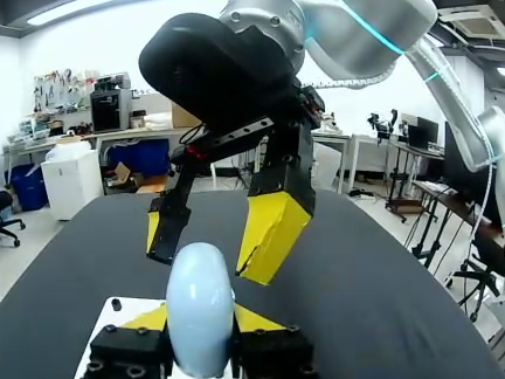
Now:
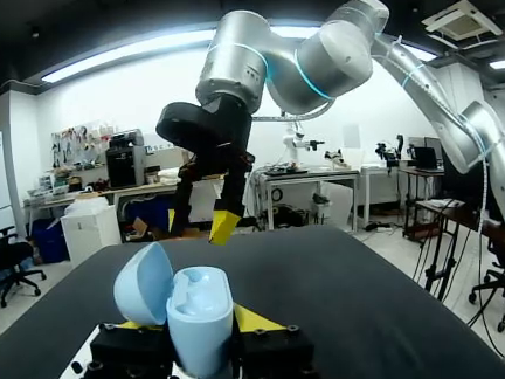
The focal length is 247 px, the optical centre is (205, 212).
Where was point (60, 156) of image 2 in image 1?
[42, 99]
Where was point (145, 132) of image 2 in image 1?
[132, 76]
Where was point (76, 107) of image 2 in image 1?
[61, 48]
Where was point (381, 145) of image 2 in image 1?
[374, 116]
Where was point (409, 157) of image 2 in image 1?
[401, 132]
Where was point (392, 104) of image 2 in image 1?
[390, 78]
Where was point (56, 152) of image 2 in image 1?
[38, 96]
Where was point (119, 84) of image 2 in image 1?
[109, 26]
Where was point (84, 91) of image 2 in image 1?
[71, 33]
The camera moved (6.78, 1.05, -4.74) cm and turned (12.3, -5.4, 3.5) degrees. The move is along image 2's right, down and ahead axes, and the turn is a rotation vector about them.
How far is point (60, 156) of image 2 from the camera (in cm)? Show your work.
Match in image 1: (42, 99)
Lens distortion: too large to triangulate
Depth by eye: about 320.1 cm
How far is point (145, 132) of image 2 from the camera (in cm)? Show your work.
Match in image 1: (132, 76)
Lens distortion: too large to triangulate
Depth by eye: about 302.7 cm
